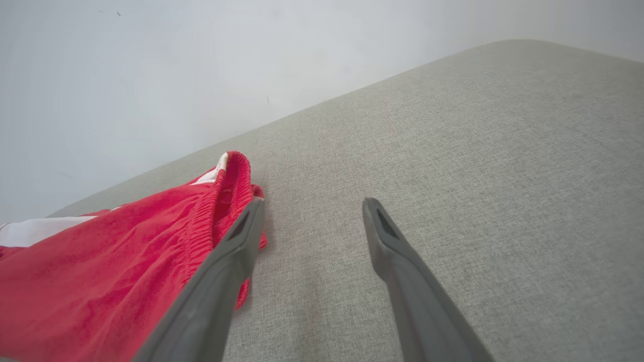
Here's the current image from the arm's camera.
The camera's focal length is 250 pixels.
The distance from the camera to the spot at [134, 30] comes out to 45.0 centimetres.
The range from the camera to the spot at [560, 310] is 10.8 centimetres.
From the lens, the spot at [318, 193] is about 20.9 centimetres away.
